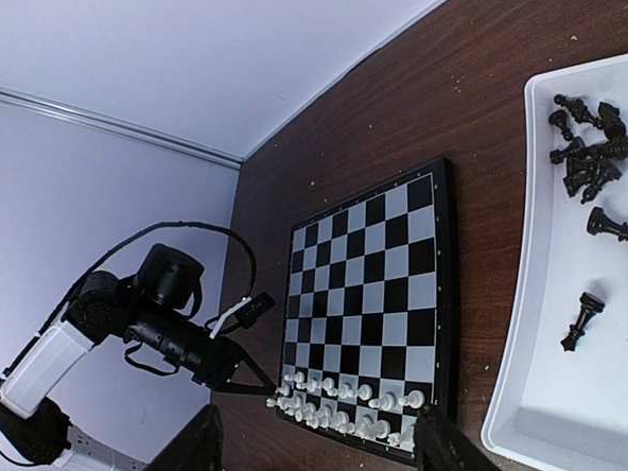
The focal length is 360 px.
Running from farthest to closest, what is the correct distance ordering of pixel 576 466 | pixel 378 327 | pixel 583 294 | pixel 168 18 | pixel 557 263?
pixel 168 18, pixel 378 327, pixel 557 263, pixel 583 294, pixel 576 466

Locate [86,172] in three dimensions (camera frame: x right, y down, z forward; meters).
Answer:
(-0.535, -0.148, 0.722)

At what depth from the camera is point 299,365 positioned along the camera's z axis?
440 millimetres

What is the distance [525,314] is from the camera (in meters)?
0.207

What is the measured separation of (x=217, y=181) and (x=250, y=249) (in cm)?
30.1

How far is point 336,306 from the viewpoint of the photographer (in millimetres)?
406

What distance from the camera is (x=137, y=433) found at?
666 millimetres

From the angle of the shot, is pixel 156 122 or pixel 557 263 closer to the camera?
pixel 557 263

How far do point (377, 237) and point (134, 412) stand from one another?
0.685 metres

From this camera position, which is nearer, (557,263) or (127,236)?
(557,263)

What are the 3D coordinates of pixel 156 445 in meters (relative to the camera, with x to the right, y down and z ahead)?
(-0.364, 0.485, 0.682)

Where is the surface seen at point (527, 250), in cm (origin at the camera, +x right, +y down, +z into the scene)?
(14.1, 1.0, 20.9)

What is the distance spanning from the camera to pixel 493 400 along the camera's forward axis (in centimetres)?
19.8

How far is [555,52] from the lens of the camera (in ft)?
0.789

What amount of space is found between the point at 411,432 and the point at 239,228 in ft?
1.988

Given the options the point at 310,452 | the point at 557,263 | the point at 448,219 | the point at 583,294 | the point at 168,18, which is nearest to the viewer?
the point at 583,294

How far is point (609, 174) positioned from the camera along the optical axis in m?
0.185

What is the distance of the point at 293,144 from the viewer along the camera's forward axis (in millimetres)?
652

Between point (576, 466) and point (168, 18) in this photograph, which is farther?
point (168, 18)

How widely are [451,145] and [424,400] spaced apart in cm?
24.0

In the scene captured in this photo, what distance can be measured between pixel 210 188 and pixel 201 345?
556 mm

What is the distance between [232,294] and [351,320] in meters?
0.415

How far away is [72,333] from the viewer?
343mm
